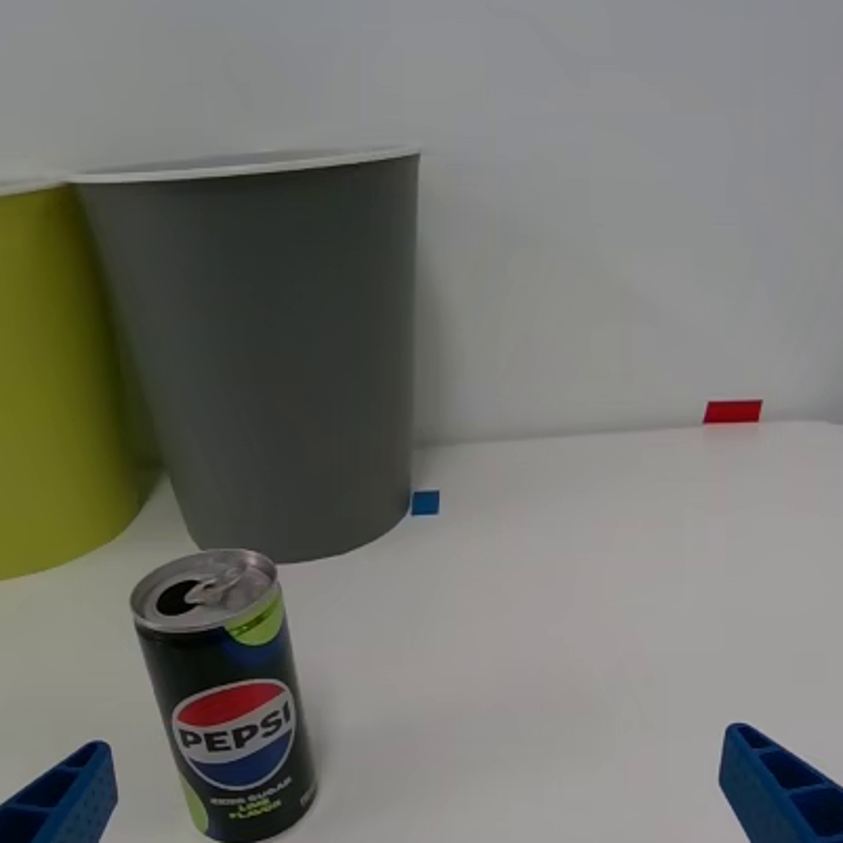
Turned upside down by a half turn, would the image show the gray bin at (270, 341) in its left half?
no
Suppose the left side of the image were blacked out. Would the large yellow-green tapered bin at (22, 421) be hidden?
yes
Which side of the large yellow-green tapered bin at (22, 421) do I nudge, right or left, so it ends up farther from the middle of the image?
right
